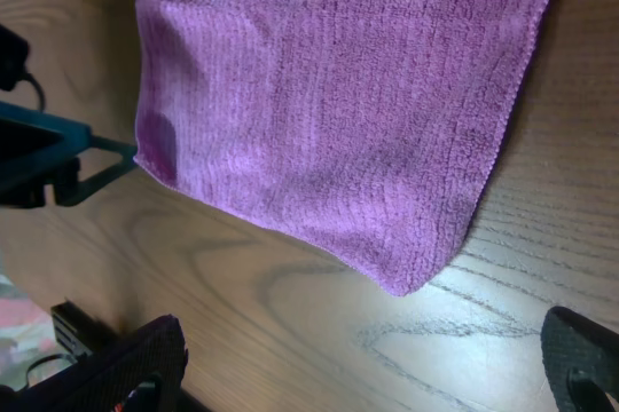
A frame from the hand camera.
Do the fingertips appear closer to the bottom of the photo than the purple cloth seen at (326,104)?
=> Yes.
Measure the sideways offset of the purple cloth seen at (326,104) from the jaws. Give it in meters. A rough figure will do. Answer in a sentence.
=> Lining my fingers up with the purple cloth seen at (326,104) takes a sideways move of 0.02 m left.
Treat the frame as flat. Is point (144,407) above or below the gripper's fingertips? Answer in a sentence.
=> In the frame, point (144,407) is below the gripper's fingertips.
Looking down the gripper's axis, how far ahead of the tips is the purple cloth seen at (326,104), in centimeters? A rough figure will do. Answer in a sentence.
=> The forward distance from the fingertips along the gripper's pointing direction to the purple cloth seen at (326,104) is 15 cm.
